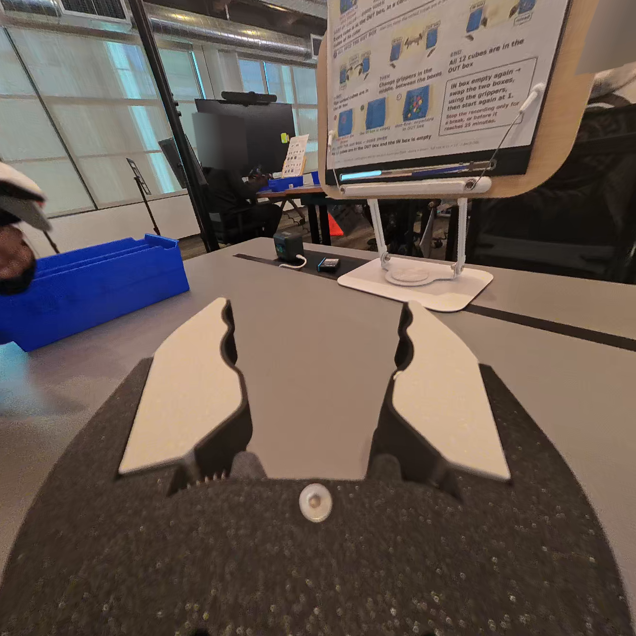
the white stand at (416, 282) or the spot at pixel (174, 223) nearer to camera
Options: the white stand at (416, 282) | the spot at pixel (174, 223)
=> the white stand at (416, 282)
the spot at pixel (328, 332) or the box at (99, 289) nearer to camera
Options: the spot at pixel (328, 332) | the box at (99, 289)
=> the spot at pixel (328, 332)
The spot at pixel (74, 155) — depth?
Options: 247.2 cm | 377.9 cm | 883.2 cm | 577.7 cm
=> 377.9 cm
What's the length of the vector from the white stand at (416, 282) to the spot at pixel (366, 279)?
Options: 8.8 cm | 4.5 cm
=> 8.8 cm
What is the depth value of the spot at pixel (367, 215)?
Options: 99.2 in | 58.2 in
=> 99.2 in
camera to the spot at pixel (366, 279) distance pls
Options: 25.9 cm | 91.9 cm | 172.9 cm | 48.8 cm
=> 48.8 cm
